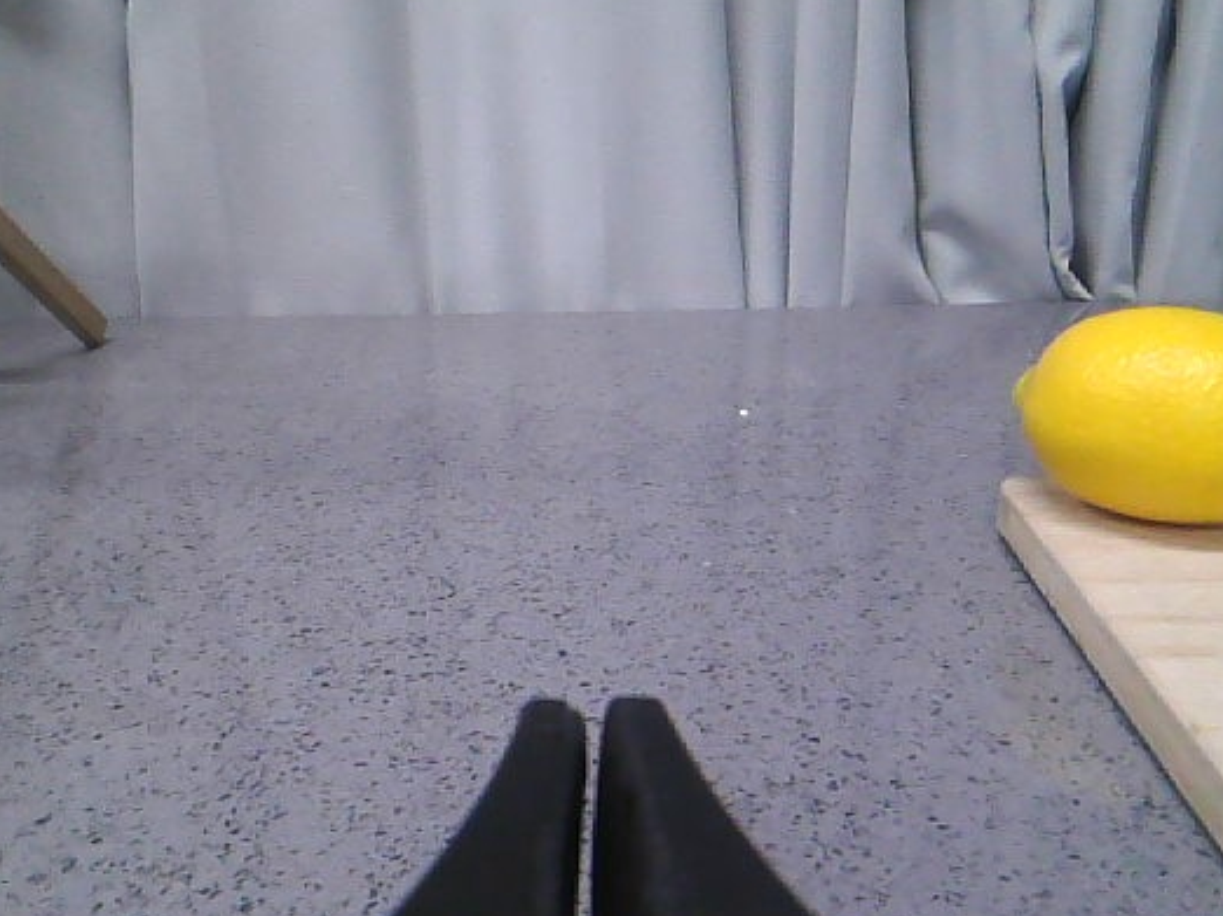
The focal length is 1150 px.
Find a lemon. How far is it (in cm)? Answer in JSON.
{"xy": [1167, 415], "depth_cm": 32.2}
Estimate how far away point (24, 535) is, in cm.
41.5
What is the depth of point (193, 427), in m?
0.524
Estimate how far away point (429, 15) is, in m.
0.669
